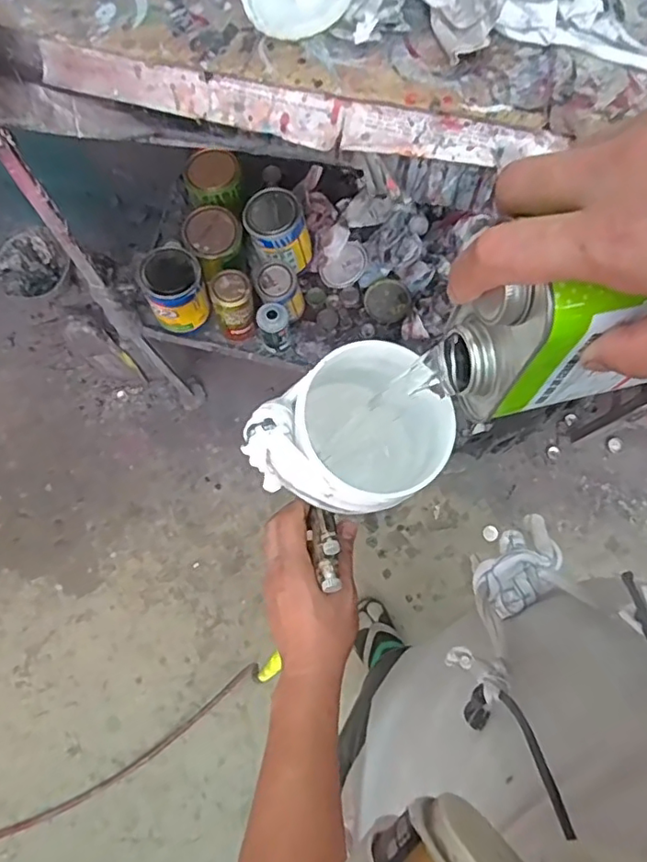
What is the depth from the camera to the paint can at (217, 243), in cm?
105.5
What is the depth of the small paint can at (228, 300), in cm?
104.1
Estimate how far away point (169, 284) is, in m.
0.99
